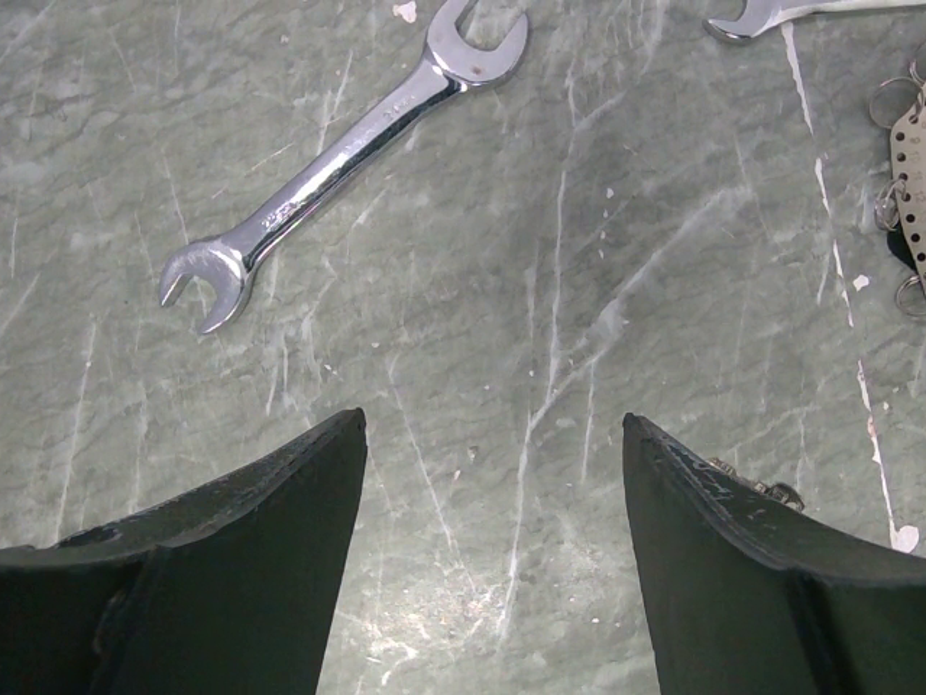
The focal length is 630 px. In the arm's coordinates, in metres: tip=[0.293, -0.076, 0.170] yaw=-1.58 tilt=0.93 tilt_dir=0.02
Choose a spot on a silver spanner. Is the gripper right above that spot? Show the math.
Silver spanner: pixel (339, 159)
Where the gripper would land: (517, 401)
Error right in the image ≈ -0.089 m
Error up in the image ≈ 0.117 m
Image right, in the arm's axes = (cos(yaw), sin(yaw)) = (cos(-1.58), sin(-1.58)) = (-0.009, -1.000)
Image up, in the arm's axes = (-sin(yaw), cos(yaw)) = (1.000, -0.009)
Move = error right · image right + error up · image up = -0.089 · (-0.009, -1.000) + 0.117 · (1.000, -0.009) = (0.118, 0.088) m
Target = tip + move = (0.293, -0.076) + (0.118, 0.088) = (0.411, 0.012) m
Distance to move = √(0.118² + 0.088²) = 0.147 m
Lined up (within 0.02 m)? 0.147 ≥ 0.02, so no
